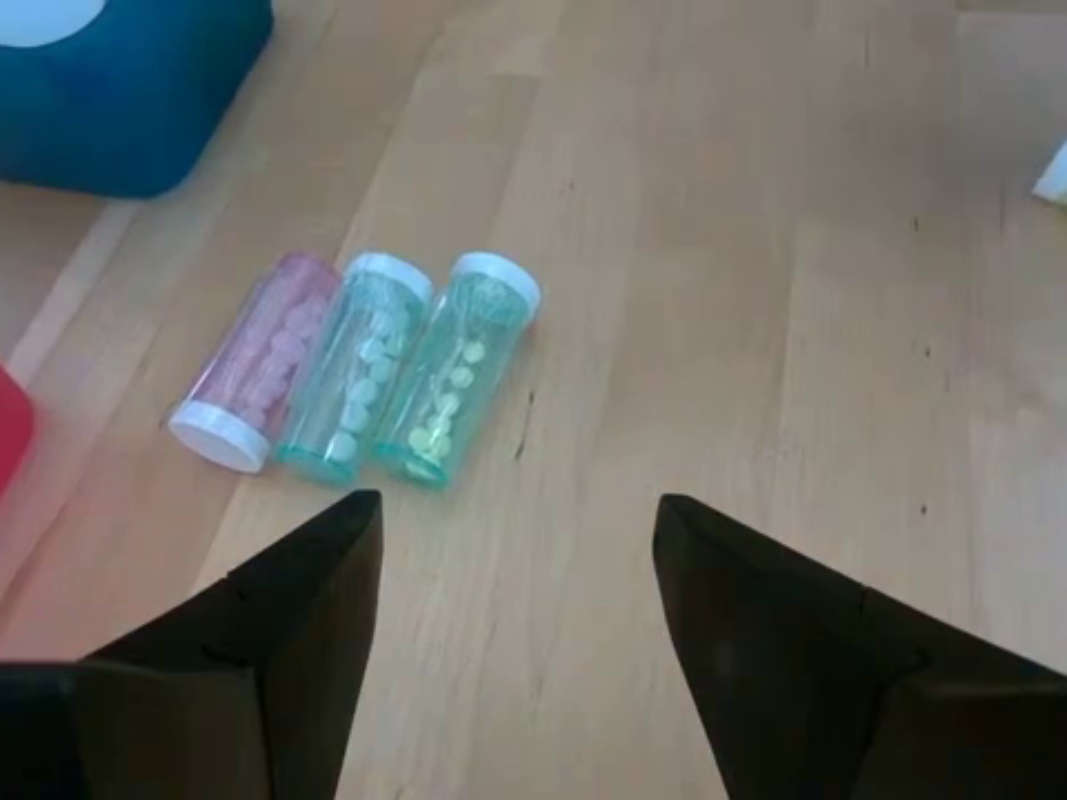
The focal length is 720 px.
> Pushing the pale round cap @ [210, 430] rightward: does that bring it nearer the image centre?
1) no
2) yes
2
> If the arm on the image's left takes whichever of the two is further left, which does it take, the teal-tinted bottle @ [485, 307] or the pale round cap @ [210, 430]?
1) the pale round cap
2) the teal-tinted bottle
1
